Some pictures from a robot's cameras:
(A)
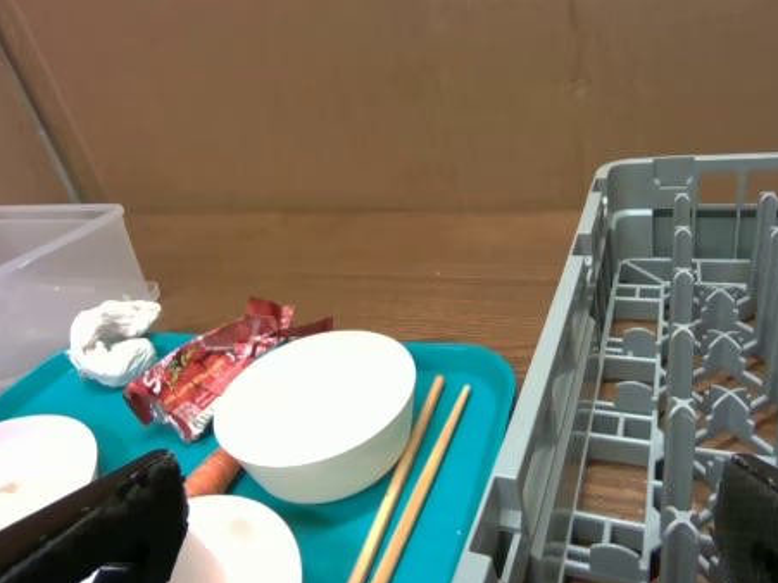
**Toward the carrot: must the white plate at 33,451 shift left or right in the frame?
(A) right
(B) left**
A

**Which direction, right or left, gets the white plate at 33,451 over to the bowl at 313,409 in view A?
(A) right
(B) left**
A

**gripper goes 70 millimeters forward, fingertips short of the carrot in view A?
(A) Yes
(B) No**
A

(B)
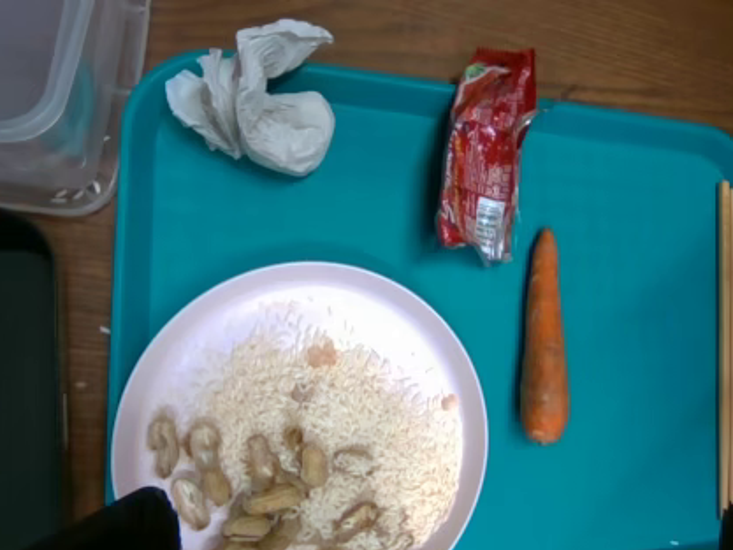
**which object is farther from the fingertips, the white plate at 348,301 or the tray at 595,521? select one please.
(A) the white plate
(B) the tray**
B

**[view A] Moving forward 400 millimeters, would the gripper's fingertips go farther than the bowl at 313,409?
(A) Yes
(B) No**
A

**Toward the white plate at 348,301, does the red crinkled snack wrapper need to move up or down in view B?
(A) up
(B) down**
B

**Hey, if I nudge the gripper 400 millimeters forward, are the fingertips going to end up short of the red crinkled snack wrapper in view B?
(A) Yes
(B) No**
B

